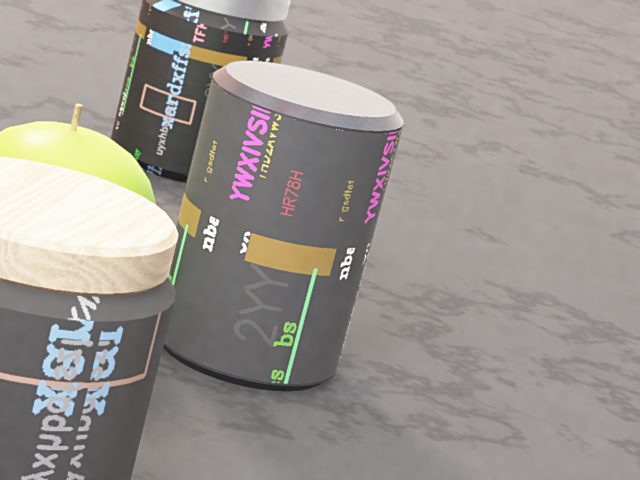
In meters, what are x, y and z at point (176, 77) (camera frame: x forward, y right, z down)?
(1.009, -0.070, -0.079)

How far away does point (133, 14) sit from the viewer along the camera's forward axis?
140.0 centimetres

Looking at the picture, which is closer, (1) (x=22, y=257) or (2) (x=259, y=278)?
(1) (x=22, y=257)

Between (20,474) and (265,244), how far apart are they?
0.198 m

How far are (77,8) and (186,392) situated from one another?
2.162 ft

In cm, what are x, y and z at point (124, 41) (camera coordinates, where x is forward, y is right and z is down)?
(131.1, -12.4, -12.5)

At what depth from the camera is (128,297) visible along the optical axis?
0.586 meters

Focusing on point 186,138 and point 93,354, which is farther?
point 186,138

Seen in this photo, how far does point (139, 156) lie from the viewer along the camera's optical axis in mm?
1024

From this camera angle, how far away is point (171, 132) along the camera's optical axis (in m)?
1.016

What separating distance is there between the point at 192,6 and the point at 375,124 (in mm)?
268

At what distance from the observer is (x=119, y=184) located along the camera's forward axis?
2.507ft

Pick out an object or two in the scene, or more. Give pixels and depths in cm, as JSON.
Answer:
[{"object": "can", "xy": [277, 224], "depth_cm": 75.6}]

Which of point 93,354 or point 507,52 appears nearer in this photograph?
point 93,354

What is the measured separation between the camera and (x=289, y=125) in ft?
2.449

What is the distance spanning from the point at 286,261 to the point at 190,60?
0.267m

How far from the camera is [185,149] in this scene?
101.7 centimetres

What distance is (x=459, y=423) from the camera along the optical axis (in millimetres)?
799
